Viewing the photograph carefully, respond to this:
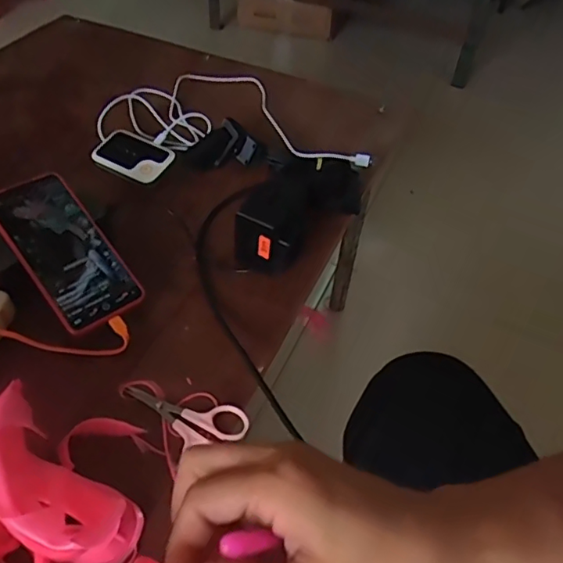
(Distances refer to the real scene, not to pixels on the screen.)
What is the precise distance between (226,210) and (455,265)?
31.16 inches

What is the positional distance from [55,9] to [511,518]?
2136mm

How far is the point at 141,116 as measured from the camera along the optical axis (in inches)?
29.64

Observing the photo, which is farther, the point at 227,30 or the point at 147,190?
the point at 227,30

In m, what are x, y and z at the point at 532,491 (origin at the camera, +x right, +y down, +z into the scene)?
(0.126, 0.105, 0.284)

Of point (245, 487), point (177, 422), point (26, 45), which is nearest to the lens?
point (245, 487)

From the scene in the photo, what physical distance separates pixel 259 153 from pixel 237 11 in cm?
130.7

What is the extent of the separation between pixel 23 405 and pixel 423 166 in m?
0.865

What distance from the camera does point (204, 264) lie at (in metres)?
0.595

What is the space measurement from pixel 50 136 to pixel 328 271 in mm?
633

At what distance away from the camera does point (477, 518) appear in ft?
0.831

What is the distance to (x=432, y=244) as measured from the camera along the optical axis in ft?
4.008

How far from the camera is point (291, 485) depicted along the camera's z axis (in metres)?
0.230

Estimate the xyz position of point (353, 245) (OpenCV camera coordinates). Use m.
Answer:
(0.132, -0.067, 1.042)

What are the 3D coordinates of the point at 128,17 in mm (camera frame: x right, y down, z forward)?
(-515, -890, 1907)

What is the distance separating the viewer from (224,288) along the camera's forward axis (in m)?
0.577

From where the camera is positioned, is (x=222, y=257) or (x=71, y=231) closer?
(x=71, y=231)

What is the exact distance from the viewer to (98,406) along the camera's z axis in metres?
0.475

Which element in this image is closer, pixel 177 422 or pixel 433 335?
pixel 177 422

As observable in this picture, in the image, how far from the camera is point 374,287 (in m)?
1.279

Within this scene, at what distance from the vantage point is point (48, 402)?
474 mm

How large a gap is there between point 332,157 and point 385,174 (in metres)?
0.431

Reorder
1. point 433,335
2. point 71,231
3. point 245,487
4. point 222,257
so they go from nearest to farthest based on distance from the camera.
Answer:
point 245,487
point 71,231
point 222,257
point 433,335
